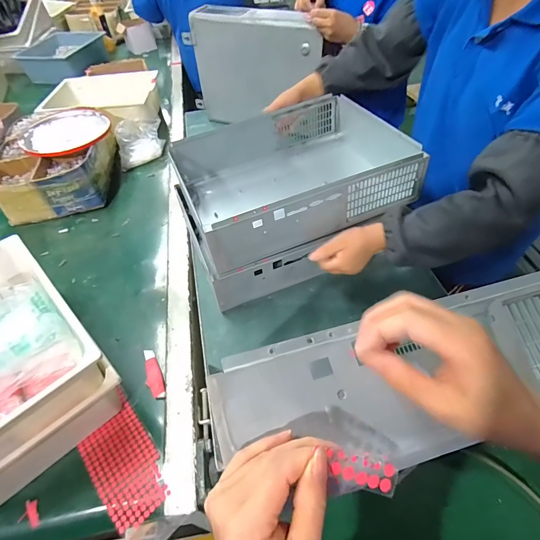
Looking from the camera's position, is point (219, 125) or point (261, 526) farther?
point (219, 125)

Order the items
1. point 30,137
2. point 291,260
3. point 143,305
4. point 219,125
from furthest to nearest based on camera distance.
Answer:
1. point 219,125
2. point 30,137
3. point 143,305
4. point 291,260

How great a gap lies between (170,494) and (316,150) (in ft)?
2.439

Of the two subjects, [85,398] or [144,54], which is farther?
[144,54]

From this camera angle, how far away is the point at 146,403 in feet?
1.926

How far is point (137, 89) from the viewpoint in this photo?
115.6cm

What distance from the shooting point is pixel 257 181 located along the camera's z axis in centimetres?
80.1

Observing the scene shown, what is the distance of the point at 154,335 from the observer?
67.1 centimetres

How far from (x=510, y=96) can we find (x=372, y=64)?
0.349 meters

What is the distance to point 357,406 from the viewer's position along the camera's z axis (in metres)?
0.266

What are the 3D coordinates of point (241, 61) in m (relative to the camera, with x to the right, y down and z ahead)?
(-0.083, -0.613, 1.017)

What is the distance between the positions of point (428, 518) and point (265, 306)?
798 millimetres

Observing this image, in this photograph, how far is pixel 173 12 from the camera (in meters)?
1.338

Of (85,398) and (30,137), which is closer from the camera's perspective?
(85,398)

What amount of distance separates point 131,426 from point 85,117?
84.1 centimetres

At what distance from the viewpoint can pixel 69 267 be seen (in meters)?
0.796

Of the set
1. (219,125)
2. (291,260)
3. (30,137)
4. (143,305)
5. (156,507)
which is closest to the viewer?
(156,507)

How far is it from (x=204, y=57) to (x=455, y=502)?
1.434 meters

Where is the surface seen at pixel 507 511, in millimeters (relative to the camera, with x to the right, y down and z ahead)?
(578, 589, 844)

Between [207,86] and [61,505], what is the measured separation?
1113mm

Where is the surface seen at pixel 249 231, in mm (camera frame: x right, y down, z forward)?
(-33, -63, 562)

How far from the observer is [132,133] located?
3.499 ft

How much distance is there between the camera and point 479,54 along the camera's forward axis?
562 millimetres
